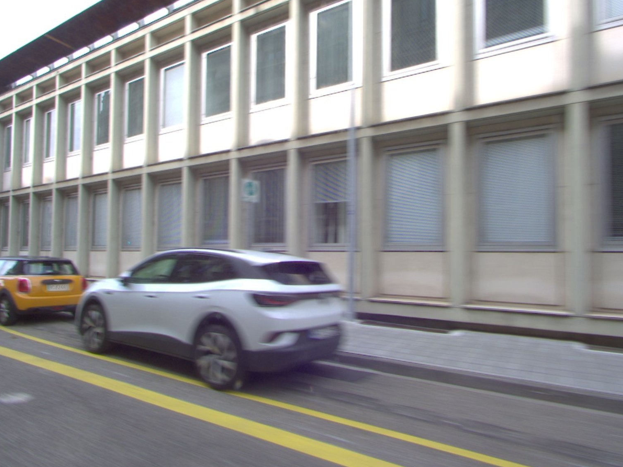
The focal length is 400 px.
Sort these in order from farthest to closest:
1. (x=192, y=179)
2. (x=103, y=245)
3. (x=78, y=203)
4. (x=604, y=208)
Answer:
(x=78, y=203), (x=103, y=245), (x=192, y=179), (x=604, y=208)

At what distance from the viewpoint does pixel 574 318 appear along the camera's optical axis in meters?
6.93

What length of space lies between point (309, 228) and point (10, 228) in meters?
15.9

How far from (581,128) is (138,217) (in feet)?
41.5

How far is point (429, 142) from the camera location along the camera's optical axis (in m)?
8.65

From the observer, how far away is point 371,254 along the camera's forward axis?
898cm

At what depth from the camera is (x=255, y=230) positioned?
443 inches

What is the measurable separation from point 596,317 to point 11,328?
10.7 m

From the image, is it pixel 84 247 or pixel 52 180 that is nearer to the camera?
pixel 84 247

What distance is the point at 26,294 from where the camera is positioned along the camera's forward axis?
8.29m

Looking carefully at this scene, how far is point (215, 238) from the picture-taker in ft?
40.4

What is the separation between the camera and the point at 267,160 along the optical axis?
1091 cm

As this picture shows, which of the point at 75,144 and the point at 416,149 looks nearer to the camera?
the point at 416,149

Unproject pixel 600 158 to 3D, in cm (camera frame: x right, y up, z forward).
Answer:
(496, 124, 712)

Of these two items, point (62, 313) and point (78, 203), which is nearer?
point (62, 313)

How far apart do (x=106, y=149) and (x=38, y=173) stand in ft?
16.0

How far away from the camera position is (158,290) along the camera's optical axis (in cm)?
536

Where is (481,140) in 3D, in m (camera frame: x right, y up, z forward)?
(3.35, 1.75, 8.12)

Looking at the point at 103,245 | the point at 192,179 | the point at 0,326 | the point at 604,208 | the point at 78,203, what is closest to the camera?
the point at 604,208

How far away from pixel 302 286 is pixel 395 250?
4650 millimetres

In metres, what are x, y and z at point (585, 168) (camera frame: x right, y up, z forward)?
(4.58, 1.04, 6.94)

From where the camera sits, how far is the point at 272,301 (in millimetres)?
4413

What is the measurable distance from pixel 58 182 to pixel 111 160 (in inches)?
146
